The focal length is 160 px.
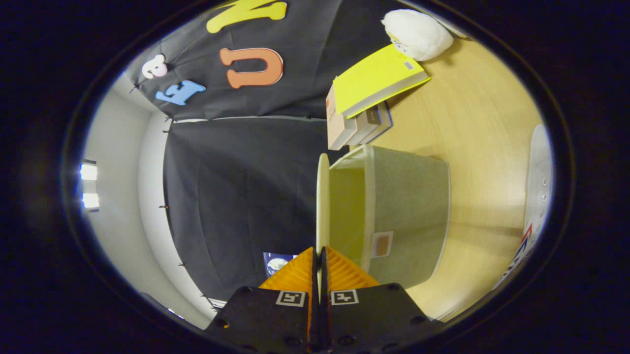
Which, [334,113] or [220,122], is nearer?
[334,113]

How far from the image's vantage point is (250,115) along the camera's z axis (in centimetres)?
84.9

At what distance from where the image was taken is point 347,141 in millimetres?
474

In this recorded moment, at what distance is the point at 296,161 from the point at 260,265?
0.85m

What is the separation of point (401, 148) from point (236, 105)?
897 mm

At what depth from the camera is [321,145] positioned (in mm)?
917

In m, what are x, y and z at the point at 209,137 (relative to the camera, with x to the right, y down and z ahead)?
(-0.730, -0.334, 0.829)

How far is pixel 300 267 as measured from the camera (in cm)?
10.0

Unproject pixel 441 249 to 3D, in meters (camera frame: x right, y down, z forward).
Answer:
(0.210, 0.135, 0.184)

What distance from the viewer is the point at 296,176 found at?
0.92 metres

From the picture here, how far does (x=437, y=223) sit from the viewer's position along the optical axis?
184 millimetres

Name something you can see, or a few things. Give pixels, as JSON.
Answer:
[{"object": "wooden table", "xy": [483, 147]}, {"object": "white plush toy", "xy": [418, 33]}]

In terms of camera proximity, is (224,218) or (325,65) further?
(224,218)

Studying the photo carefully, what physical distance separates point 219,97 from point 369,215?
3.238 feet

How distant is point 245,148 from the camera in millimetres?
866

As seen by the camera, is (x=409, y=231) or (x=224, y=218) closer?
(x=409, y=231)

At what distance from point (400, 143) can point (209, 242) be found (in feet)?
4.17

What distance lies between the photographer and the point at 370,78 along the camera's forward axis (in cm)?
28.4
